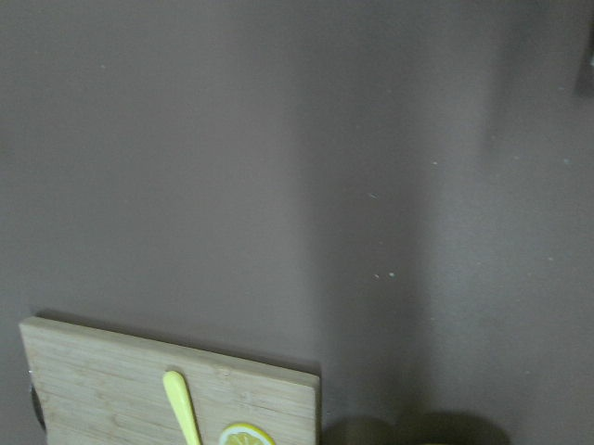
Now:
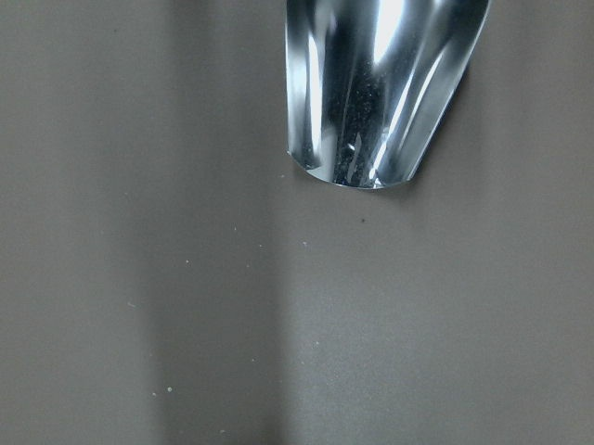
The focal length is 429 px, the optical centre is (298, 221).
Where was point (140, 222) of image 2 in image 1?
[396, 119]
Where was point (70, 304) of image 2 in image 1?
[315, 187]
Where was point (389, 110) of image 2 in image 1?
out of view
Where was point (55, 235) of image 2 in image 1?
[312, 122]
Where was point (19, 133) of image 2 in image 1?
[295, 21]
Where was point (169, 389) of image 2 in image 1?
[391, 275]
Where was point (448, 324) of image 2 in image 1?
out of view
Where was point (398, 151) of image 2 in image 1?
out of view
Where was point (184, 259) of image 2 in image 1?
[432, 160]
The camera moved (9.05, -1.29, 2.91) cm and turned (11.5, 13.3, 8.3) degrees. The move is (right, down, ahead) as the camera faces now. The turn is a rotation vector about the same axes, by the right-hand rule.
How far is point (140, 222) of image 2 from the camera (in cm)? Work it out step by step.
Match in image 1: (396, 119)
Lens distortion: small
With the camera's turn undone = (396, 119) rotated by (-11.5, -13.3, -8.3) degrees = (285, 203)
Shift in x = 285 − 140 = 145 px
Pixels from centre = 285 − 298 = -13 px
Depth = (focal length × move right − pixels from centre × move ahead) ÷ shift = (429 × 9.05 − (-13) × 2.91) ÷ 145 = (3882.45 − (-37.83)) ÷ 145 = 3920.28 ÷ 145 = 27.0 cm
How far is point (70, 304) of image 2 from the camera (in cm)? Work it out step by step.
Match in image 1: (315, 187)
Lens distortion: small
With the camera's turn undone = (315, 187) rotated by (-11.5, -13.3, -8.3) degrees = (215, 279)
Shift in x = 215 − 70 = 145 px
Pixels from centre = 215 − 298 = -83 px
Depth = (focal length × move right − pixels from centre × move ahead) ÷ shift = (429 × 9.05 − (-83) × 2.91) ÷ 145 = (3882.45 − (-241.53)) ÷ 145 = 4123.98 ÷ 145 = 28.4 cm
